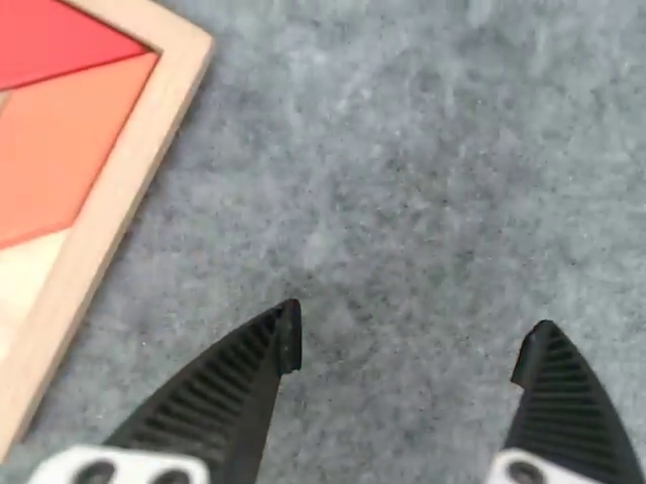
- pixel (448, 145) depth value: 14.0 cm
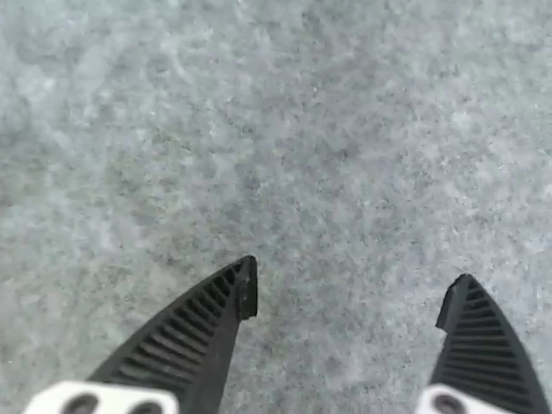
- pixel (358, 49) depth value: 15.3 cm
